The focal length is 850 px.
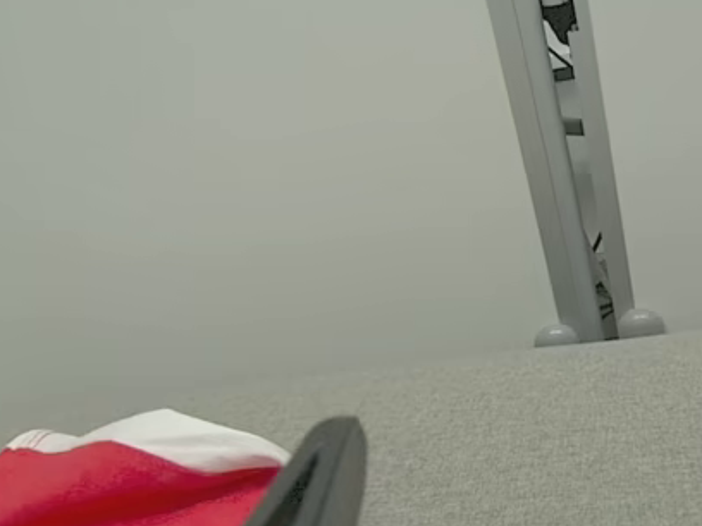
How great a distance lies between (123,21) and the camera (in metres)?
0.743

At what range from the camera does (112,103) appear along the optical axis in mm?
770

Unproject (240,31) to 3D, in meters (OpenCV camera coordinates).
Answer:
(-0.082, -0.179, 0.721)

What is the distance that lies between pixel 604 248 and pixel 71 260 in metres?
0.477

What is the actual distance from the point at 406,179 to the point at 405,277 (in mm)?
86

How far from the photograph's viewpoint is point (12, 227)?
832 millimetres

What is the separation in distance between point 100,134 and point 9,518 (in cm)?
55.4

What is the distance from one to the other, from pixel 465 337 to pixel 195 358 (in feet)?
0.849

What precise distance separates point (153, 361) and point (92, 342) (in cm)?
6.0

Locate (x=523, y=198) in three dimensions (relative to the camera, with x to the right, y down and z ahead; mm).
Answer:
(142, -54, 695)

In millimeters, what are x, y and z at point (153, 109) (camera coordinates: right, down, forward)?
(-156, -124, 763)

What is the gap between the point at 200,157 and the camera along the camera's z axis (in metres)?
0.766

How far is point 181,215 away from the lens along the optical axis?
790 millimetres

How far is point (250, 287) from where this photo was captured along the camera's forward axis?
0.794 metres

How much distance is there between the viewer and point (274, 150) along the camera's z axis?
0.746 metres

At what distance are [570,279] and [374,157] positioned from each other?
192 millimetres

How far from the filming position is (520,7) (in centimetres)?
65.7

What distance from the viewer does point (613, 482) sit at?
0.988ft
